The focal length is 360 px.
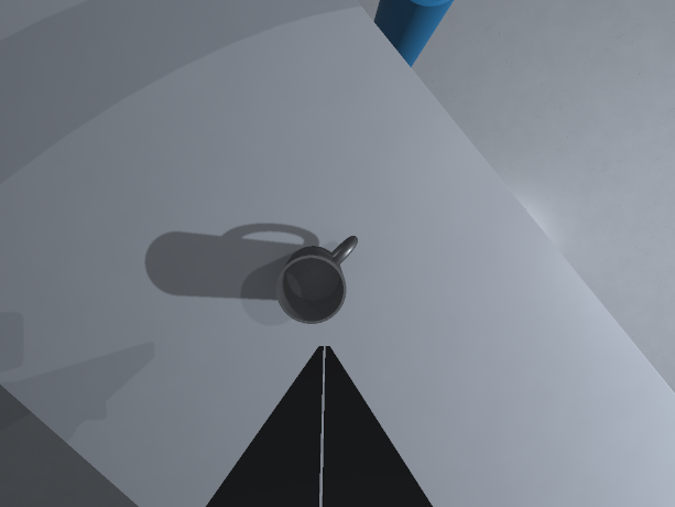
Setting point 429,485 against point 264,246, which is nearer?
point 264,246

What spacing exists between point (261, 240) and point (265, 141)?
0.124 metres

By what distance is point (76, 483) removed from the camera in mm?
1212

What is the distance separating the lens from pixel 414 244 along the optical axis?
0.472 m

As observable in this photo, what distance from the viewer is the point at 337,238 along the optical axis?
1.533 feet

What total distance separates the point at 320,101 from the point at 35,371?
0.512 m

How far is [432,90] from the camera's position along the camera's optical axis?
3.610 ft

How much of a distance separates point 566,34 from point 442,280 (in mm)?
1084

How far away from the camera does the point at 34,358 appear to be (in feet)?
1.542

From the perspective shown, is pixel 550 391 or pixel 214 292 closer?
pixel 214 292

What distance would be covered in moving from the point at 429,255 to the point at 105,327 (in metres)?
0.437

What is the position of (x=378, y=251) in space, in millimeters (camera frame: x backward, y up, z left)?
(-472, 2, -54)

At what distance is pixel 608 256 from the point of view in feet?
3.907

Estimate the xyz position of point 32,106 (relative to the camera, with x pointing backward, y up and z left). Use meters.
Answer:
(-0.431, 0.177, 0.367)

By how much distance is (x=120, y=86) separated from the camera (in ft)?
1.419

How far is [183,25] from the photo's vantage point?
0.427 meters
